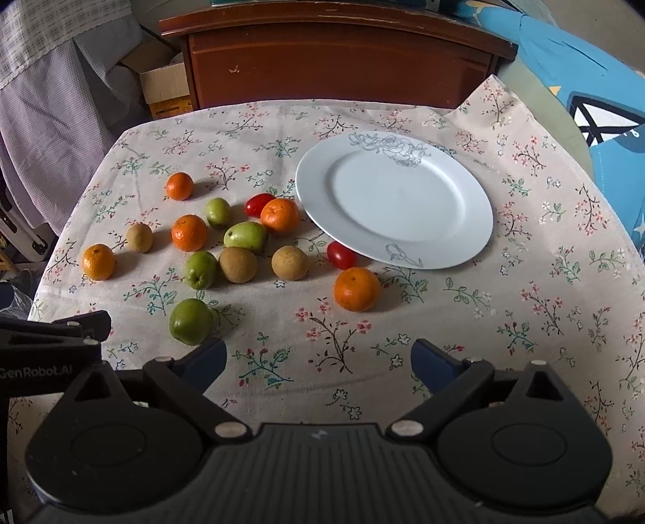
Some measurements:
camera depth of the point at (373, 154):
0.330 m
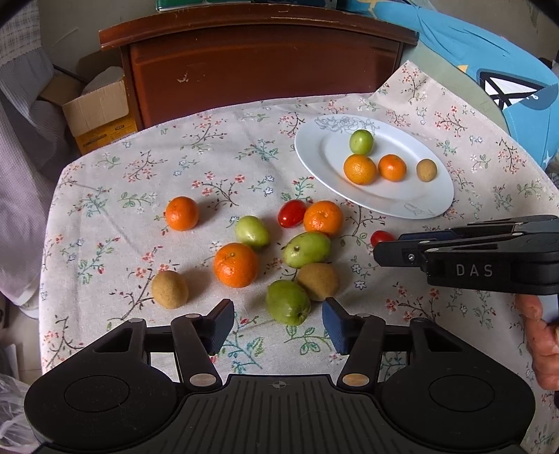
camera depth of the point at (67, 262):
0.184 m
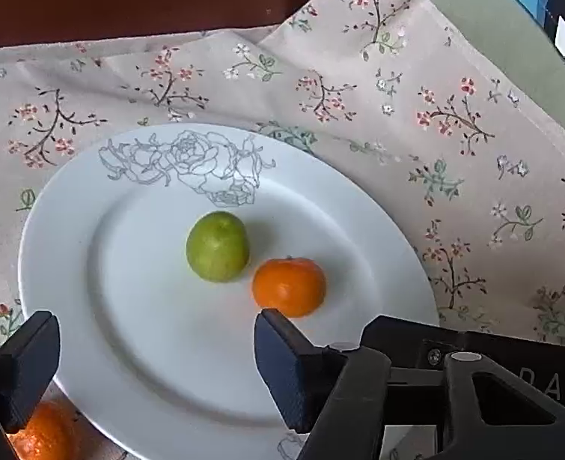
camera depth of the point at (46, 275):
0.218 m
